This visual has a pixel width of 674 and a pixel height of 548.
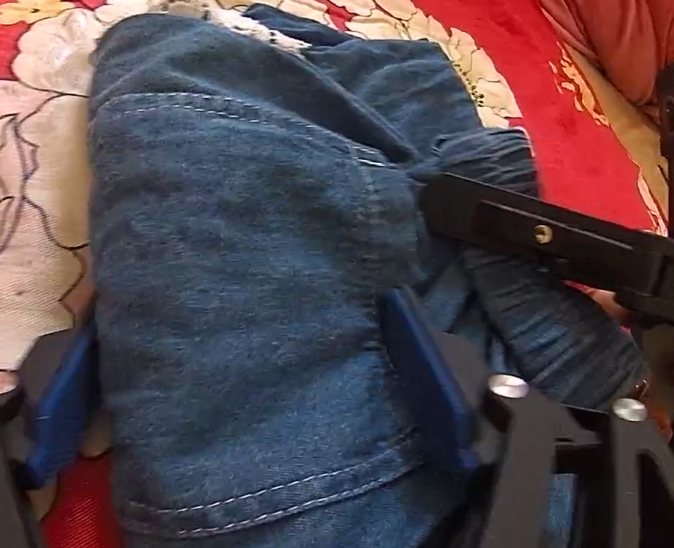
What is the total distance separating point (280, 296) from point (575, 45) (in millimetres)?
657

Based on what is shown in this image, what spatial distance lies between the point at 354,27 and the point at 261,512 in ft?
0.806

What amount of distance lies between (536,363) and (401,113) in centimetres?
11.3

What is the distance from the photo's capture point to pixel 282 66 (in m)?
0.123

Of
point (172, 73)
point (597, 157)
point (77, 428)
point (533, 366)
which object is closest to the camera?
point (77, 428)

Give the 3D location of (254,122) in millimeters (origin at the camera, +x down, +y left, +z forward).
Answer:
(-36, 19, 104)

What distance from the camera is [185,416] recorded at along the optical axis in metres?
0.080

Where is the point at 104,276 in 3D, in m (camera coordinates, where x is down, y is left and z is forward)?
(0.002, 0.047, 0.086)

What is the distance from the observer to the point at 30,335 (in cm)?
9.0

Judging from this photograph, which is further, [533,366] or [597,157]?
[597,157]

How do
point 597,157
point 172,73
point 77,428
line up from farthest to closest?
1. point 597,157
2. point 172,73
3. point 77,428

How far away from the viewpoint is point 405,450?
0.320 ft

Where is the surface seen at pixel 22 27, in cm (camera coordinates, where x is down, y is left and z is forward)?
(-8.9, 11.6, 12.3)

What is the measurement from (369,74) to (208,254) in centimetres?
13.2

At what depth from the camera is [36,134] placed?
0.112m

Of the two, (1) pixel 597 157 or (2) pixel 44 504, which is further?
(1) pixel 597 157

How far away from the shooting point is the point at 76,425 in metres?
0.079

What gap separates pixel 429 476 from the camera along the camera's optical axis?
98 millimetres

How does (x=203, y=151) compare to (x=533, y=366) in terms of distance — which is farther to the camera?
(x=533, y=366)

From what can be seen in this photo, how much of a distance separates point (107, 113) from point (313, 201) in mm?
55

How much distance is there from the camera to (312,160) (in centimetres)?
10.6

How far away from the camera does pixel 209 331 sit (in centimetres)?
8.6

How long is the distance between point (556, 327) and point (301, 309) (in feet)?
0.281
